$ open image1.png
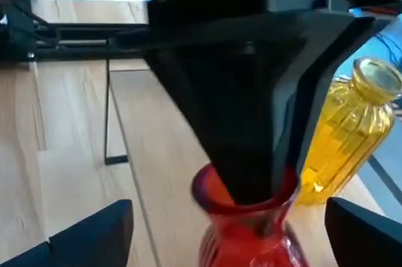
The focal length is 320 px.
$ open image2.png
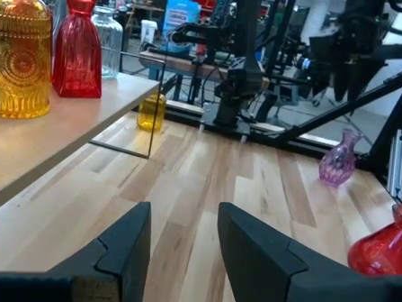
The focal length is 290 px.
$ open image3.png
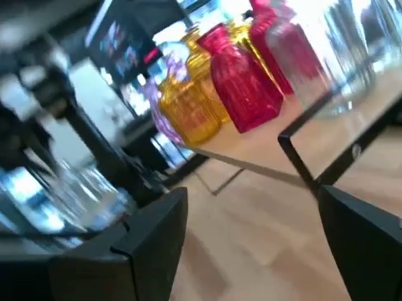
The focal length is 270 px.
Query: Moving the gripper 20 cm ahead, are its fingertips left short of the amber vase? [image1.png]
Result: no
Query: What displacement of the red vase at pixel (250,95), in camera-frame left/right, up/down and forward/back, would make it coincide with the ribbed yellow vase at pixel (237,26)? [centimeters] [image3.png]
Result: 1.1 cm to the left, 11.7 cm up, 9.2 cm forward
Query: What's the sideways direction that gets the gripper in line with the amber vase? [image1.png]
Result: right
